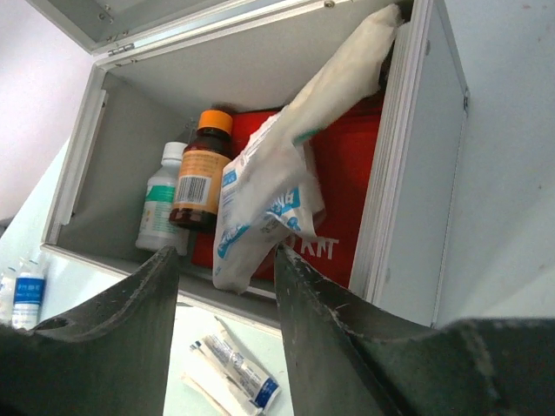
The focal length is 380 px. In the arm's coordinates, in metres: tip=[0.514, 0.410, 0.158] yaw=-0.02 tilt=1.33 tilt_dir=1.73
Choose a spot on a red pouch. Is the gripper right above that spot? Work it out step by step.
Red pouch: at (343, 186)
Spot straight below the gripper: (348, 294)
Error right in the image ≈ 0.024 m
Error up in the image ≈ 0.051 m
Image right, in the arm's axes = (cos(yaw), sin(yaw)) = (cos(-0.02), sin(-0.02)) = (1.000, -0.020)
Image up, in the arm's axes = (-sin(yaw), cos(yaw)) = (0.020, 1.000)
Move = error right · image right + error up · image up = 0.024 · (1.000, -0.020) + 0.051 · (0.020, 1.000) = (0.025, 0.051) m
Target = tip + move = (0.514, 0.410) + (0.025, 0.051) = (0.539, 0.461) m
Length of the move = √(0.025² + 0.051²) = 0.057 m
Lined up (within 0.02 m)? 0.057 ≥ 0.02, so no
